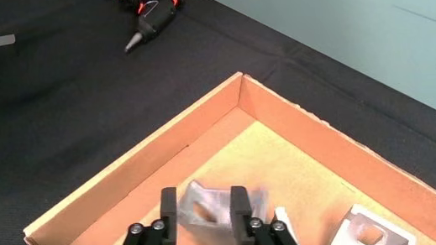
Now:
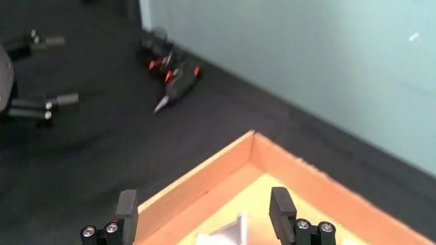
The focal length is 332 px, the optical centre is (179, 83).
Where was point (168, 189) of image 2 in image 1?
[137, 148]
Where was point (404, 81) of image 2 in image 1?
[410, 8]
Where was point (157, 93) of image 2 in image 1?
[129, 29]
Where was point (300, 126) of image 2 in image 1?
[296, 63]
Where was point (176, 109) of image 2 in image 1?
[152, 47]
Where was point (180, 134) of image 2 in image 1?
[155, 77]
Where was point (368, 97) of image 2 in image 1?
[367, 27]
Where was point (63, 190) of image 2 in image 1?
[15, 151]
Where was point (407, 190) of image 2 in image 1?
[416, 134]
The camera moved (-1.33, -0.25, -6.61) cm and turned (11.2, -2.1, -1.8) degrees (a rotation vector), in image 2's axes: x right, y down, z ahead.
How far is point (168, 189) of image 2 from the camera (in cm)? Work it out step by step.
Match in image 1: (137, 148)
Lens distortion: small
Corrected for the turn = (137, 148) rotated by (-11.2, 2.1, 1.8) degrees = (144, 217)
Parallax in y = 217 - 189 = 28 px
Pixels from centre = 217 - 83 = 134 px
Depth = (focal length * move down - pixels from centre * move ahead) / parallax = (332 * (-0.25) - 134 * (-6.61)) / 28 = (-83 - (-885.74)) / 28 = 802.74 / 28 = 28.7 cm
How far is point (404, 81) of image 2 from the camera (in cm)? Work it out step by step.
Match in image 1: (410, 8)
Lens distortion: small
Corrected for the turn = (410, 8) rotated by (-11.2, 2.1, 1.8) degrees = (424, 80)
Parallax in x = 424 - 404 = 20 px
Pixels from centre = 424 - 179 = 245 px
Depth = (focal length * move right - pixels from centre * move ahead) / parallax = (332 * (-1.33) - 245 * (-6.61)) / 20 = (-441.56 - (-1619.45)) / 20 = 1177.89 / 20 = 58.9 cm
